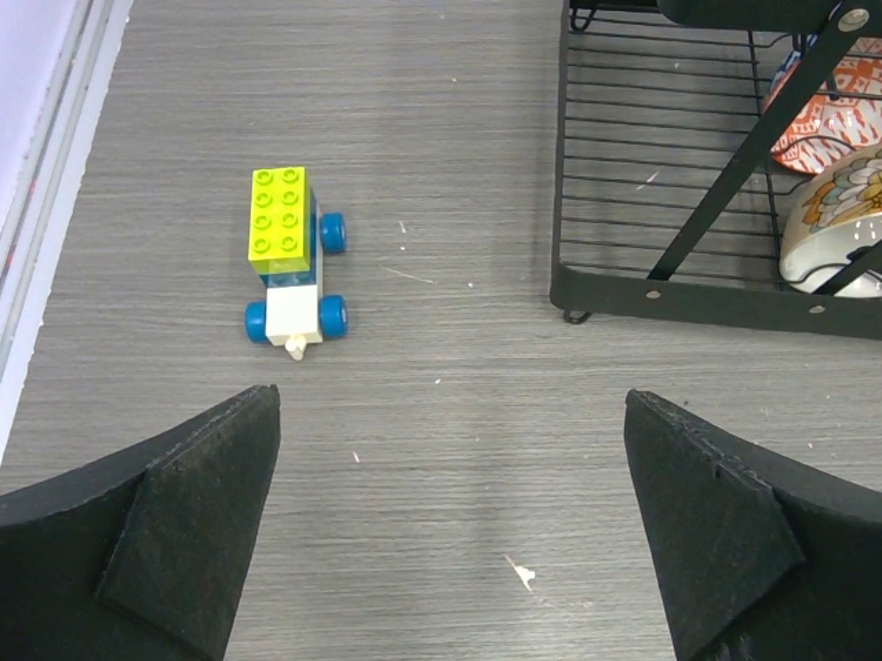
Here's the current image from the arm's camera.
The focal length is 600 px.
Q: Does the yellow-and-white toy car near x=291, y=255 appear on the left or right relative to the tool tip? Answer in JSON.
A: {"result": "left"}
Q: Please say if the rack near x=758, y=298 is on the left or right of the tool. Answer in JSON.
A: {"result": "right"}
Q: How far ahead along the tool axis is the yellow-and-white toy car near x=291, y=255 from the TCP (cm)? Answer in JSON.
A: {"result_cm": 17.5}
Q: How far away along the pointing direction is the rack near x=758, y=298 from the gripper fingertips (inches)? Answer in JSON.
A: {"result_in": 6.0}
